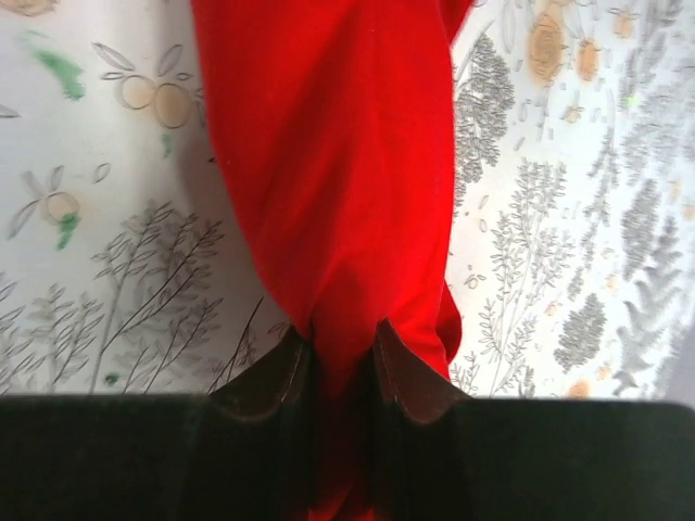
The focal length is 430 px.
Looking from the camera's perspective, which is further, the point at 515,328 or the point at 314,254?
the point at 515,328

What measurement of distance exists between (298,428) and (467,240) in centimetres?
15.5

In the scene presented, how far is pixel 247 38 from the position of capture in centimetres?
10.3

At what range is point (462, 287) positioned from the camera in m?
0.22

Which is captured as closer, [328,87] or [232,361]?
[328,87]

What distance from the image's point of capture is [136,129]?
0.12m

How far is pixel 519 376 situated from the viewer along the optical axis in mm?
268

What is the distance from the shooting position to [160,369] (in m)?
0.14

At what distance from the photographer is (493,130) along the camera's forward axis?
0.20m

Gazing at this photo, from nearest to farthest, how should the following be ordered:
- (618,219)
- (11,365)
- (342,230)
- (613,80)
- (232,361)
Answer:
(342,230), (11,365), (232,361), (613,80), (618,219)

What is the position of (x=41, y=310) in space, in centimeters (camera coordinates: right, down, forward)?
(-8.8, 1.3, 12.1)

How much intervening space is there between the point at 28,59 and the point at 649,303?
0.42 metres

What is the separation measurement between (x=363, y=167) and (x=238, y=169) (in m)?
0.03

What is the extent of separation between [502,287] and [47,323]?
20.7 cm

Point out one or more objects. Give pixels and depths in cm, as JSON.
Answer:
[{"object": "shirt", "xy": [327, 163], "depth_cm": 10.1}]

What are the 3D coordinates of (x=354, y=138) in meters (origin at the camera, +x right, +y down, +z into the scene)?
(0.002, -0.030, 0.102)

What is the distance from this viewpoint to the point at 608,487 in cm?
3.0

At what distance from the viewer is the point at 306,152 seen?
0.10 meters
